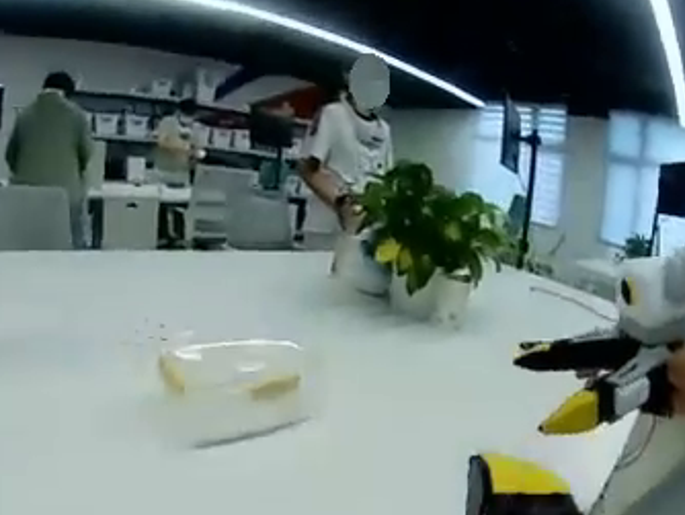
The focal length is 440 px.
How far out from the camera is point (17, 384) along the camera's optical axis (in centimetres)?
38.8

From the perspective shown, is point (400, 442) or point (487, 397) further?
point (487, 397)

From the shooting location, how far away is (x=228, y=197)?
2.882 m

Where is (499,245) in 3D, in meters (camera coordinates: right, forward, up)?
(0.342, 0.890, 0.025)

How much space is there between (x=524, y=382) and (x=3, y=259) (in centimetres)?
118.8

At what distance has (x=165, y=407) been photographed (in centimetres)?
44.5

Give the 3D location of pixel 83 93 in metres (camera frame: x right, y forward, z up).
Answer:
(-3.111, 4.405, 2.107)

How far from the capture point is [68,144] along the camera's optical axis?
85.08 inches

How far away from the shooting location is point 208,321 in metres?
0.737

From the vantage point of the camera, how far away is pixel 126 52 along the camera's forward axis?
4.713 m

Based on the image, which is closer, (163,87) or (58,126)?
(58,126)

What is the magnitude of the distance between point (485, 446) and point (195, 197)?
9.207 ft

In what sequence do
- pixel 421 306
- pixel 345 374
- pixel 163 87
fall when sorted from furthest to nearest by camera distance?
pixel 163 87 > pixel 421 306 > pixel 345 374

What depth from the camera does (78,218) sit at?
2.396 m

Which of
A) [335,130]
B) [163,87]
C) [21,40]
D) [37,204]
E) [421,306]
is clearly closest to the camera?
[421,306]

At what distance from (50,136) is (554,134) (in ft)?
18.936

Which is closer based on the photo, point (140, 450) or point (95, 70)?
point (140, 450)

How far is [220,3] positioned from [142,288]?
3902 millimetres

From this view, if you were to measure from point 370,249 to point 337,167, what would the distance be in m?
0.901

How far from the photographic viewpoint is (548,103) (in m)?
5.319

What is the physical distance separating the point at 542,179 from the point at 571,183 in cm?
44.0

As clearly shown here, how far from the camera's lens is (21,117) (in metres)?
1.960

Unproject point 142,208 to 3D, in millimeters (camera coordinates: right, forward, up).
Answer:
(-1445, 2904, 367)
